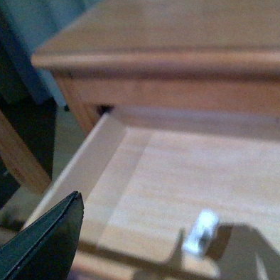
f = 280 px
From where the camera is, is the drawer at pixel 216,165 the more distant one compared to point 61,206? yes
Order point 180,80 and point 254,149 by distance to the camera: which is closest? point 180,80
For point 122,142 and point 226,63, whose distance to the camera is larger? point 122,142
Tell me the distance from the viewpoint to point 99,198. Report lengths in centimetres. 42.2
